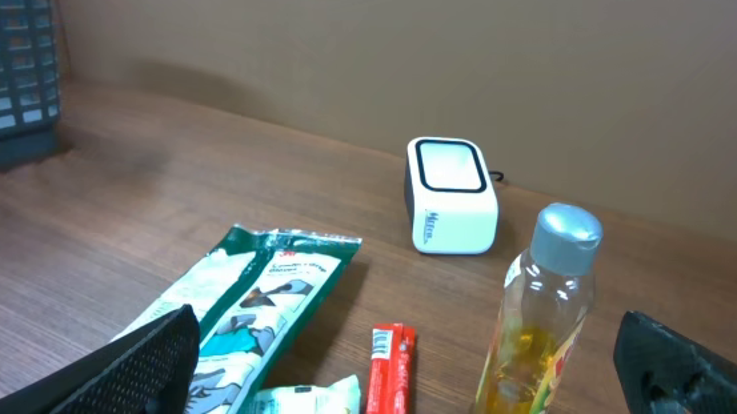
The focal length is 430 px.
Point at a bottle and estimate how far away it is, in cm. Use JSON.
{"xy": [549, 282], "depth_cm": 20.9}
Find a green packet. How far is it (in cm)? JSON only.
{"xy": [256, 286], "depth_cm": 34.3}
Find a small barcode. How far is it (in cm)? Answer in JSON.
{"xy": [383, 334], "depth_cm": 33.0}
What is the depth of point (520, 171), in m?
0.63
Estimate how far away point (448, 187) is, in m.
0.45
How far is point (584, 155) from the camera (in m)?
0.58
